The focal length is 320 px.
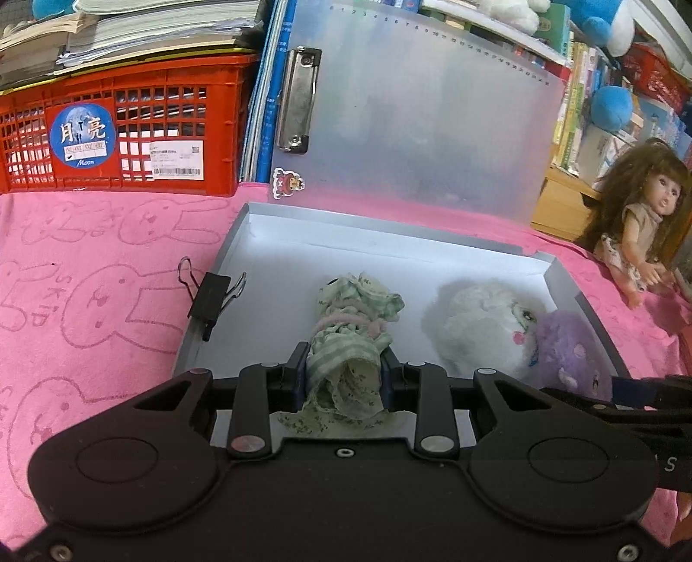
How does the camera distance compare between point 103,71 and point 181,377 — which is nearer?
point 181,377

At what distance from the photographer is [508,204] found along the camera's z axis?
0.354 m

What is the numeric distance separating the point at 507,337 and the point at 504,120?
0.260 meters

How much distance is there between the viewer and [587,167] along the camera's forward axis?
0.376 m

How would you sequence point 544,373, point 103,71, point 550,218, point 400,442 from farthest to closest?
point 550,218, point 103,71, point 544,373, point 400,442

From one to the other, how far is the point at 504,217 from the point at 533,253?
98mm

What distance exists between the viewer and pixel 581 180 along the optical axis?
0.388m

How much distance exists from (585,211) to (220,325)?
49.8 centimetres

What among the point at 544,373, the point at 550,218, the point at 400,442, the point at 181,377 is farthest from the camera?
the point at 550,218

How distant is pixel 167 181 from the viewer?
28.9cm

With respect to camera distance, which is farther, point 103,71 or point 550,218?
point 550,218

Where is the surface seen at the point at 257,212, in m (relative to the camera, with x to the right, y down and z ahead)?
(-0.067, -0.046, 0.240)

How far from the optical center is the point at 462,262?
26.7cm

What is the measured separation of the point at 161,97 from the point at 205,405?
286 mm

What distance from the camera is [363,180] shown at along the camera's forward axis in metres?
0.314

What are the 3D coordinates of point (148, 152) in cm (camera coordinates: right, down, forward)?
(-19.7, -12.0, 26.6)

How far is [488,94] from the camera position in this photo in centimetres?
28.0

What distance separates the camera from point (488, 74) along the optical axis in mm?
267

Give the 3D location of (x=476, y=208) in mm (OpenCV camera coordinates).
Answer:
(155, -75, 352)

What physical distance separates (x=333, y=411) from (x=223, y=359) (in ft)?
0.220

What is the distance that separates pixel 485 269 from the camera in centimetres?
27.1

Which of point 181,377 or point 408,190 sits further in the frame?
point 408,190

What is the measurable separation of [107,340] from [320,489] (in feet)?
0.576
